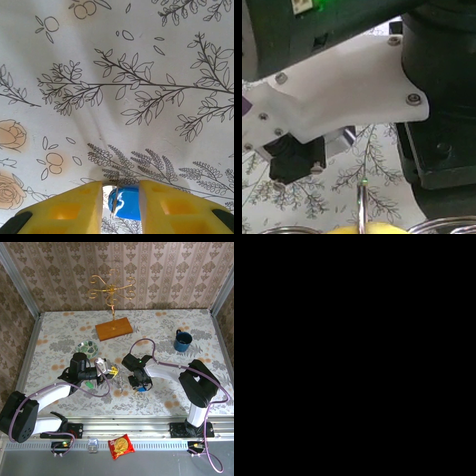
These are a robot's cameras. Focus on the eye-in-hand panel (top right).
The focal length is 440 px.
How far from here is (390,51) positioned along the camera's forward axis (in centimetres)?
18.5

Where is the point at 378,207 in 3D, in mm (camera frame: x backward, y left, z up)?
(-270, -12, -55)

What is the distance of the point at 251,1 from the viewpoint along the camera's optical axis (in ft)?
0.265

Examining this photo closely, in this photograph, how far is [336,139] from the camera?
18.0cm

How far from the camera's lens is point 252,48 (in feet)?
0.305

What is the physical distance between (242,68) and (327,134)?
0.070 meters

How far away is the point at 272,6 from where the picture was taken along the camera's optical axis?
82 mm

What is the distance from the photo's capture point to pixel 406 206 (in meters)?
0.269

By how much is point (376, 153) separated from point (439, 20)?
168 mm

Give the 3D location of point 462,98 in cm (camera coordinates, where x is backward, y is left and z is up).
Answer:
(-16.1, -3.8, 0.7)

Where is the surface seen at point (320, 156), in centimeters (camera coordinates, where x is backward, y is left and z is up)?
(-18.3, 1.6, -1.6)

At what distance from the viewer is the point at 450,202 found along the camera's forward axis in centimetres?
18.2

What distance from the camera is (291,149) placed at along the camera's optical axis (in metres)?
0.179

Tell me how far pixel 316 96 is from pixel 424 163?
0.049 meters

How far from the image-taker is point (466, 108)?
0.164 metres

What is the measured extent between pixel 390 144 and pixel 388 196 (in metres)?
0.042

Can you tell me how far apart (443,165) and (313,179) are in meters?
0.151
